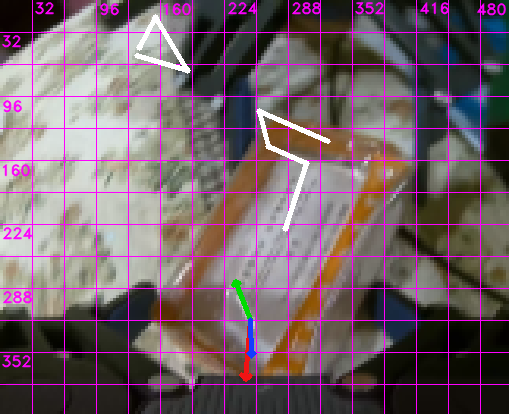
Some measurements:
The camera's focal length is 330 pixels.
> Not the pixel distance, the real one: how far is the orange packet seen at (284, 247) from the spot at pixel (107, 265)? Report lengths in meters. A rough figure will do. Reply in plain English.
Approximately 0.11 meters.
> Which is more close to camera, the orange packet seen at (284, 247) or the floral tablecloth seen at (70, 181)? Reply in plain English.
The orange packet is nearer.
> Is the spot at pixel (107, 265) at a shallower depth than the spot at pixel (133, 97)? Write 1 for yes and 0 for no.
1
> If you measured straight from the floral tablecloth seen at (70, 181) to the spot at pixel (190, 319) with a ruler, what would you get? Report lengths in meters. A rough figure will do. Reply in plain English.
That's roughly 0.16 meters.
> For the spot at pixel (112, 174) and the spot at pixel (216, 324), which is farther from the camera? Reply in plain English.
The spot at pixel (112, 174) is the farther one.
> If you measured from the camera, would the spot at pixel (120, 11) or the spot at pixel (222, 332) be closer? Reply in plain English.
The spot at pixel (222, 332) is nearer.
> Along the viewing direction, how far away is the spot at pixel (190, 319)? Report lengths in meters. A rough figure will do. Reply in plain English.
Maybe 0.12 meters.
